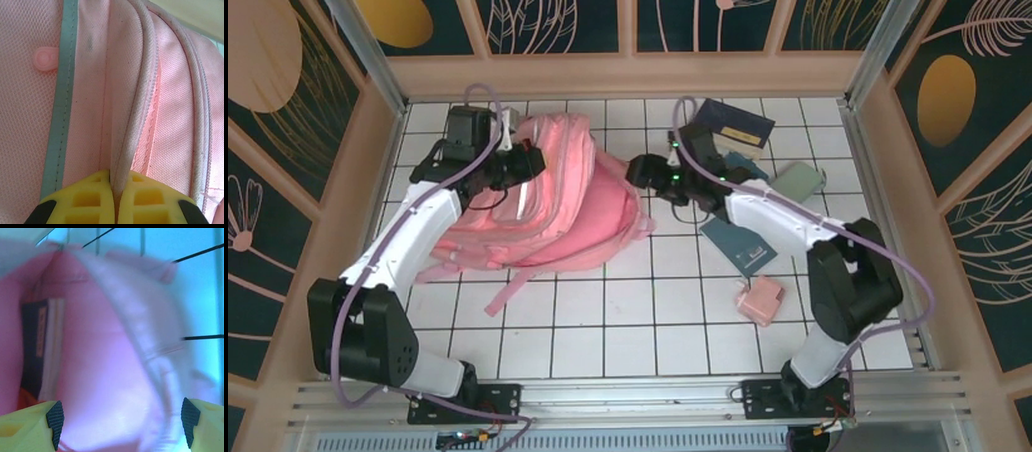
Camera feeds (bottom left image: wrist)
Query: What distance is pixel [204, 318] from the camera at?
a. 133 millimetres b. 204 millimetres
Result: b
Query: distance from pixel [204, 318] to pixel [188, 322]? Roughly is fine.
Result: 18 millimetres
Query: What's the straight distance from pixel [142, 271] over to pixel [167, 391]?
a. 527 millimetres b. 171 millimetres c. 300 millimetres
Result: b
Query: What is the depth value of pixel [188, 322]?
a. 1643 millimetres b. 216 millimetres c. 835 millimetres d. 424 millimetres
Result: b
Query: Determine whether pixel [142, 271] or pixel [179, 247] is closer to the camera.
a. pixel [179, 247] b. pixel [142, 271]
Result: a
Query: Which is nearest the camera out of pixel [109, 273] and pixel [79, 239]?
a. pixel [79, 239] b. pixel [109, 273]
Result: b
